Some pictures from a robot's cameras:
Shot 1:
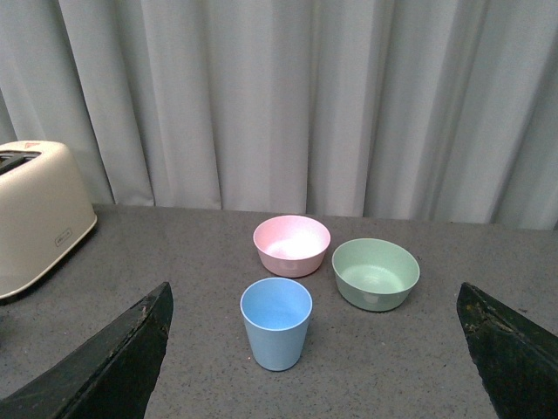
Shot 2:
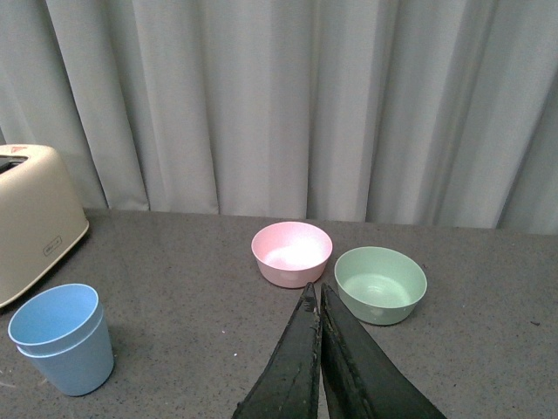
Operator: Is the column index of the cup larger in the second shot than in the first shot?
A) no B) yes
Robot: A
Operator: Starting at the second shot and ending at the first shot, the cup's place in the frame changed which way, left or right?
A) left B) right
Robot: B
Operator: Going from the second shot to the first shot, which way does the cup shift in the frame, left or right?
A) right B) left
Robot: A
